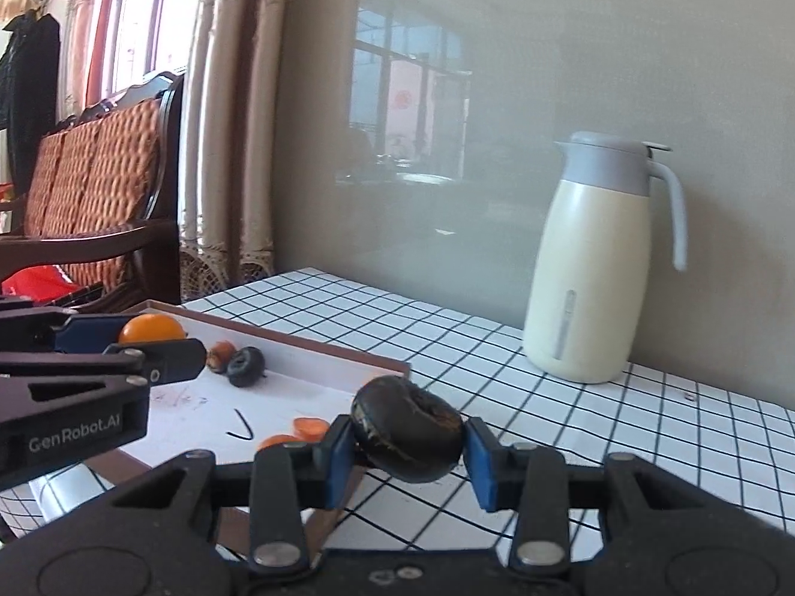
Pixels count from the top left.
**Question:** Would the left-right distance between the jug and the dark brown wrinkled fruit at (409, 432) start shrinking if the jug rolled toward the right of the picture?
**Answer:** No.

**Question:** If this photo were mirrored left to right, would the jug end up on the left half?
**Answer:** Yes.

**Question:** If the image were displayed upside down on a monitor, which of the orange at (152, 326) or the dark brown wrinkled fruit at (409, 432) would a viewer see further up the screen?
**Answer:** The dark brown wrinkled fruit.

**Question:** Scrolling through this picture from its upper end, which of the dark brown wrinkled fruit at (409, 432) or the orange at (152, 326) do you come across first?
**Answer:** The orange.

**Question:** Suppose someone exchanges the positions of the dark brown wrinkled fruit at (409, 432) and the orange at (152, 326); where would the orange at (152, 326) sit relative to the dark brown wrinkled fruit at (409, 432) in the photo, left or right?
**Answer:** Right.

